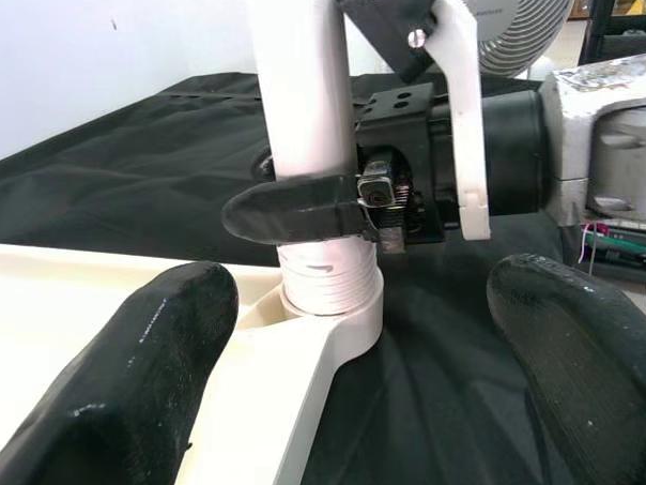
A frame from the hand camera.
Is it the surface at [347, 210] or the surface at [54, 391] that's farther from the camera? The surface at [347, 210]
what is distance between the surface at [34, 153] and the surface at [73, 210] 15.4 centimeters
Which has the lower depth value, the surface at [73, 210] or the surface at [505, 141]? The surface at [505, 141]
If I'm looking through this camera, how far away is the surface at [34, 153]? 53.1 centimeters
If I'm looking through this camera, how far away is the surface at [633, 65]? 14.5 centimeters
Check whether the distance from the camera to the surface at [18, 231] is below 81 centimeters. Yes or no? Yes
